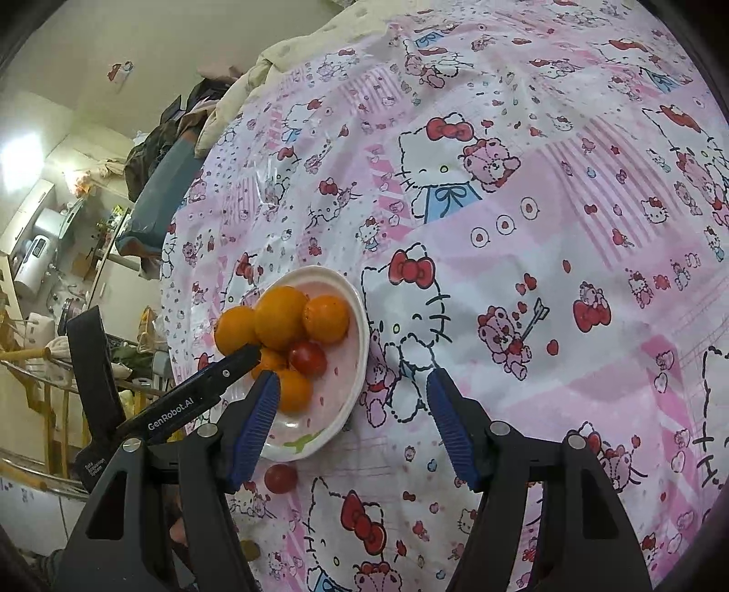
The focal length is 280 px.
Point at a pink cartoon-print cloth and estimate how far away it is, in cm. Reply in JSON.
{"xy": [515, 175], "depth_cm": 17.2}
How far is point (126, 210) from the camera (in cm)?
207.9
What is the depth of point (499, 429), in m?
0.07
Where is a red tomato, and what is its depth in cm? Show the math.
Location: (307, 356)
Edges: (292, 347), (325, 370)
Apparent size = √((325 − 292)² + (370 − 347)²) = 40 px
Real size ≈ 3.7 cm
Distance from the camera = focal length × real size ÷ apparent size = 280 × 3.7 ÷ 40 = 25.9 cm
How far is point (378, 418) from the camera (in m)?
0.20
